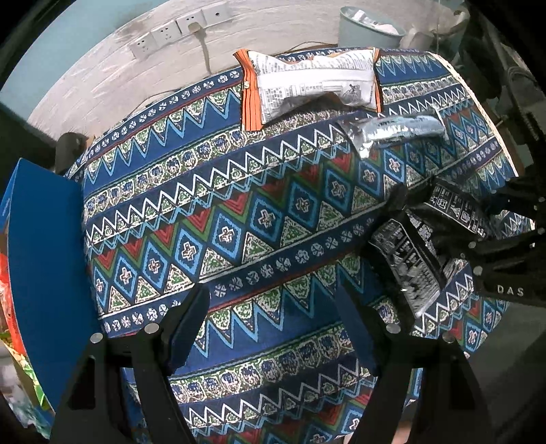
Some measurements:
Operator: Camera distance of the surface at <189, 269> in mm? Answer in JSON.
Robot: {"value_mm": 167}
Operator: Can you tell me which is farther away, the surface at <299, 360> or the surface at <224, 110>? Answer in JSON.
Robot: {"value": "surface at <224, 110>"}
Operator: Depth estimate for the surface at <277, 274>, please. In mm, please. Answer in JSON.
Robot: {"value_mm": 168}
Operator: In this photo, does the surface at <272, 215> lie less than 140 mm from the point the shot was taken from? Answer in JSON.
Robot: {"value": false}
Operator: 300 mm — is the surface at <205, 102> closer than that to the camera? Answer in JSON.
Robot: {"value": true}
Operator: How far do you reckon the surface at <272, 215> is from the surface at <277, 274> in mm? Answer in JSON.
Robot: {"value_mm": 49}
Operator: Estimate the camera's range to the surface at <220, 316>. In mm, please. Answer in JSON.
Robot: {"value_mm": 160}
